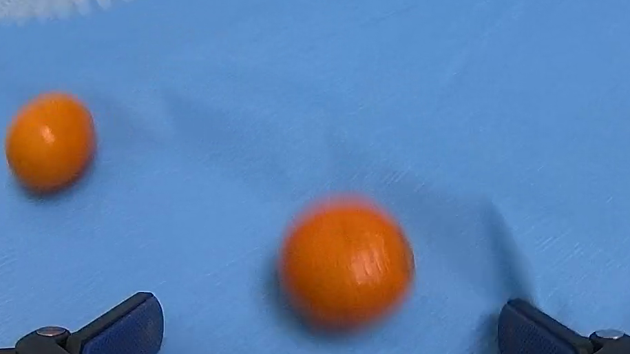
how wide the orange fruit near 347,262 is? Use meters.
0.038 metres
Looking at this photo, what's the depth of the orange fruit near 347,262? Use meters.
0.132 metres
